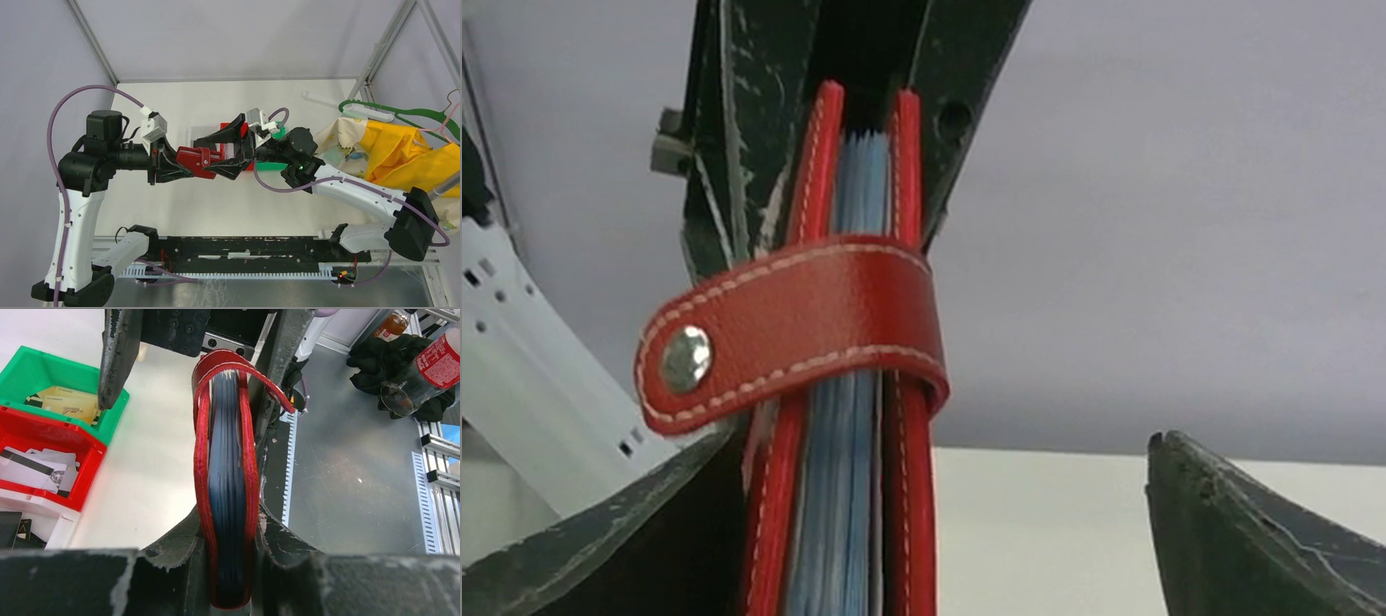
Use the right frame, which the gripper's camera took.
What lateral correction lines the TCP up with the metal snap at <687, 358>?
Left 1.4 in.
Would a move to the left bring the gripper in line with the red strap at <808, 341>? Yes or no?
Yes.
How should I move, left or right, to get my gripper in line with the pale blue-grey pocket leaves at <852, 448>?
Left.
